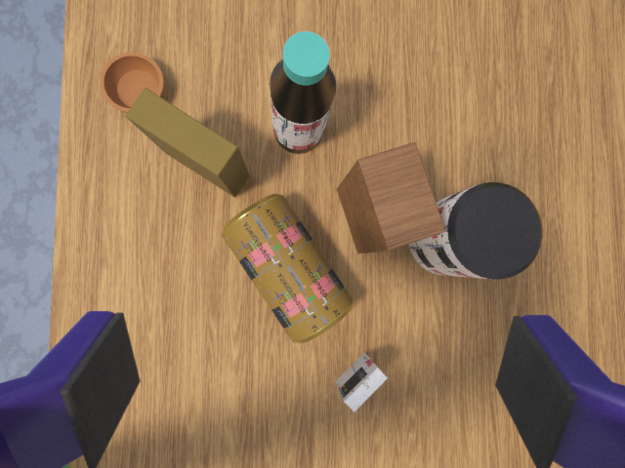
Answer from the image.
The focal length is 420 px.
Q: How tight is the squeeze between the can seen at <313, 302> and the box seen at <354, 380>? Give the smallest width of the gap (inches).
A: 2.0
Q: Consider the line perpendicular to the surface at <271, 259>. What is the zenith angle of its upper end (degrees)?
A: 13
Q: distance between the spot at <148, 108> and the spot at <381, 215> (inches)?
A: 7.3
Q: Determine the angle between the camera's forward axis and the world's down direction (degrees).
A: 5
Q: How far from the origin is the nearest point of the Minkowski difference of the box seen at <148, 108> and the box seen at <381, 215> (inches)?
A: 3.4
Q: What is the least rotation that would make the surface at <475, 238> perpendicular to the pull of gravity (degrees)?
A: 0
